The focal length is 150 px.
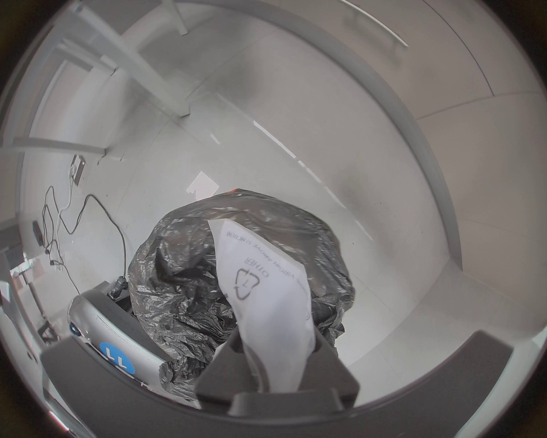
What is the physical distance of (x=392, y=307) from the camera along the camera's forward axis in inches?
18.99

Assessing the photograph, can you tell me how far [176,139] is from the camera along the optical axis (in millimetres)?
307

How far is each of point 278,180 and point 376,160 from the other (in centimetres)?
29.7

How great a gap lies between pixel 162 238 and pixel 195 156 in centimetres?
30.2

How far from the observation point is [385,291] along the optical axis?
453 mm

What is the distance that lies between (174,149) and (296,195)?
33.3 cm

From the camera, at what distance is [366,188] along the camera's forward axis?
0.371m

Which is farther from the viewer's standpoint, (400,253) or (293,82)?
(400,253)

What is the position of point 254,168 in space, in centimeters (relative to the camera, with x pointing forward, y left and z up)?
(33.9, 4.3, 12.0)

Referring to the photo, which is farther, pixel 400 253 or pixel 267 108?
pixel 400 253

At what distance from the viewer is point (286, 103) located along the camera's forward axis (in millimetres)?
315

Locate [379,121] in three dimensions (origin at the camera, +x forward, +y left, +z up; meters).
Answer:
(0.339, -0.327, 0.298)

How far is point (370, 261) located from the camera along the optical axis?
1.366 ft

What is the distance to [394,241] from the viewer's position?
16.22 inches

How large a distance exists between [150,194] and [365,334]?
38.43 inches

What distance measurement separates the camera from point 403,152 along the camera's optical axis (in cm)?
36.2

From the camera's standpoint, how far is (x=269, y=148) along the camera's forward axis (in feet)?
1.093

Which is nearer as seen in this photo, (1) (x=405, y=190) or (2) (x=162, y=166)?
(2) (x=162, y=166)

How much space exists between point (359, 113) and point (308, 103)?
0.518 ft

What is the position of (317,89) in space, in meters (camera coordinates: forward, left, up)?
(0.312, -0.120, 0.349)

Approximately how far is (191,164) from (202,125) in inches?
4.09
